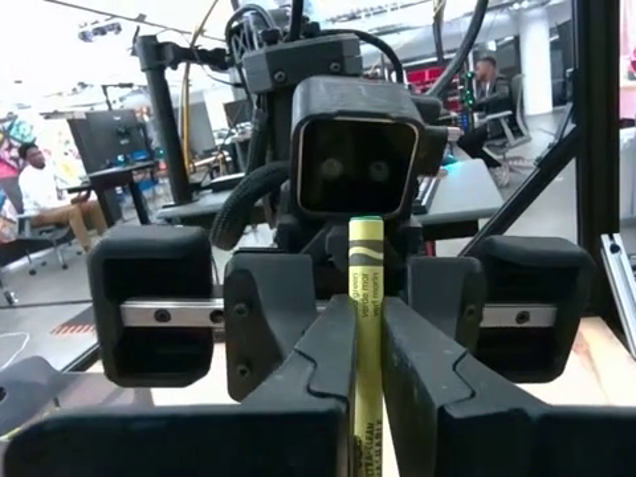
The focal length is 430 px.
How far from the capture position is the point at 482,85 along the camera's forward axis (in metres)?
4.02

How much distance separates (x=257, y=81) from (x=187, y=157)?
92.8 cm

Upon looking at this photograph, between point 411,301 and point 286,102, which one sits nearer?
point 411,301

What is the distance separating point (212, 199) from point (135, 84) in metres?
4.59

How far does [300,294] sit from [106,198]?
4.61 meters

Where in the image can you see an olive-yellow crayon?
[366, 333]

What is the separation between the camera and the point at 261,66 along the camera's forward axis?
0.21m

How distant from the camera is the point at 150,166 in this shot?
4.36 metres

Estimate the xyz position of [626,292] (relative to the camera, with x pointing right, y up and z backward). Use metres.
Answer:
(0.337, -0.059, -0.455)

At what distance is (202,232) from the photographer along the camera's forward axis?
0.16m

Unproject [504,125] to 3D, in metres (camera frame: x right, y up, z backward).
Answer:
(1.750, 1.063, -3.979)

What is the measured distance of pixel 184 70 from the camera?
105.3 cm

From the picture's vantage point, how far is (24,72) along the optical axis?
473.9 cm

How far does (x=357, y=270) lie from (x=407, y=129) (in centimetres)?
7.6

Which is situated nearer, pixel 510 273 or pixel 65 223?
pixel 510 273

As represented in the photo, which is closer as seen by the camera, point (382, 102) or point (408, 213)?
point (382, 102)

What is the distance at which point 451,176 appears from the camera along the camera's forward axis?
115.9 centimetres

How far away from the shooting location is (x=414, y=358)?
0.07 m
